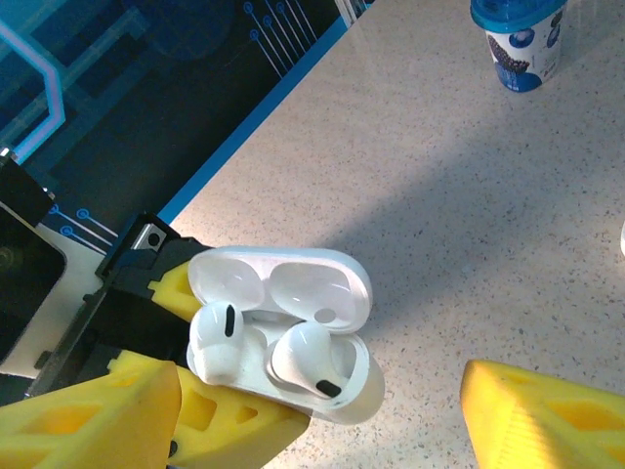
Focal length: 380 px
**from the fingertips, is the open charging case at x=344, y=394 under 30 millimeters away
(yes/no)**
yes

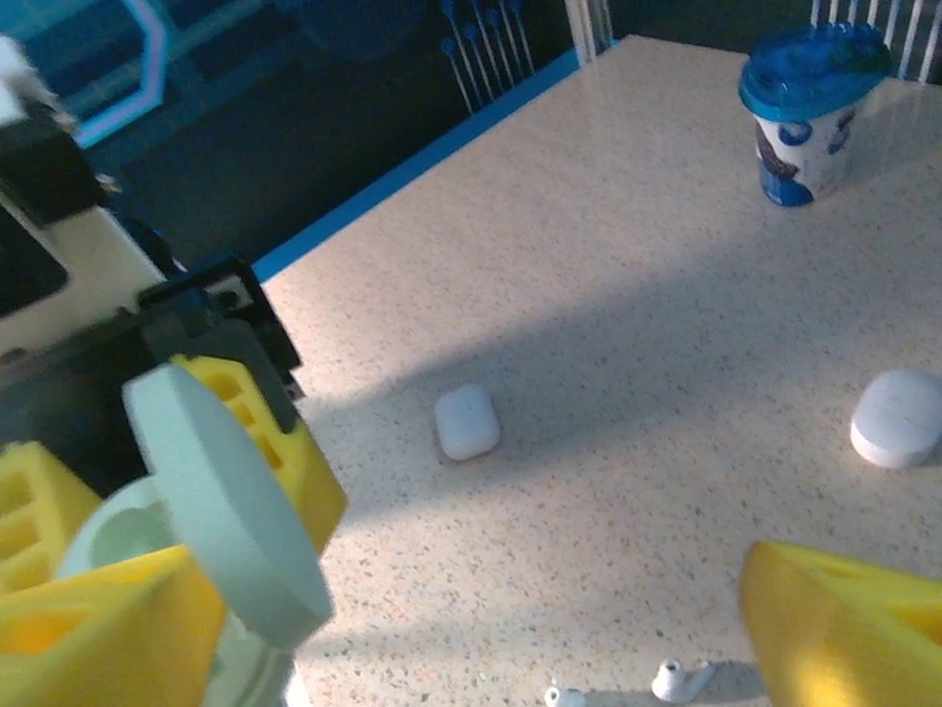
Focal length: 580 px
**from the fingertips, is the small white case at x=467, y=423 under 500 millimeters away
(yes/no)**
yes

